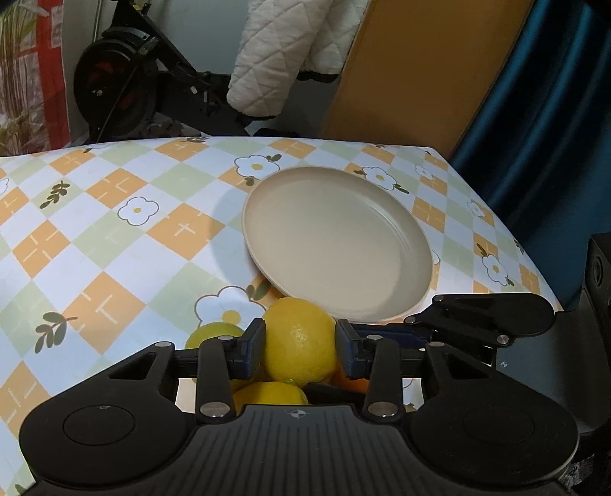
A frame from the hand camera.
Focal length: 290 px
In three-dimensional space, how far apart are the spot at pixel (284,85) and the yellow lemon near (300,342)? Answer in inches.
27.6 inches
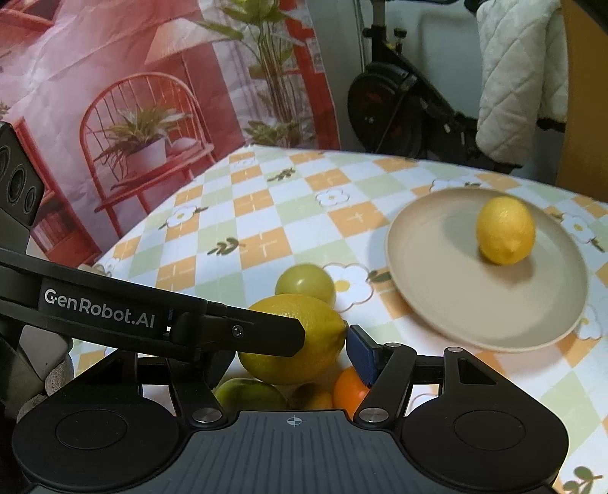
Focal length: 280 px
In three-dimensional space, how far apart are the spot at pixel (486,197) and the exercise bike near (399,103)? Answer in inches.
36.6 inches
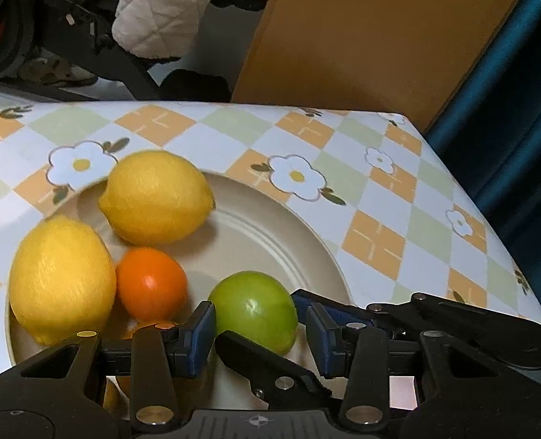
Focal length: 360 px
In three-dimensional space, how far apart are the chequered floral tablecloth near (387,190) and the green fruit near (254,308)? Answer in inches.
9.5 inches
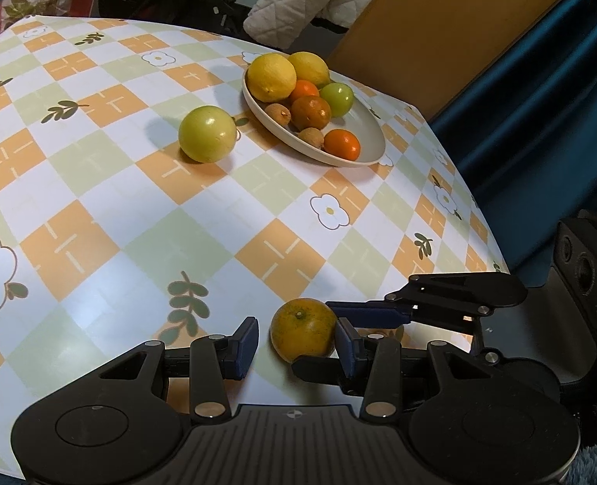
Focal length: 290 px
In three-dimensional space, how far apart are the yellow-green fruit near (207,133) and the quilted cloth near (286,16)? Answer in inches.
27.2 inches
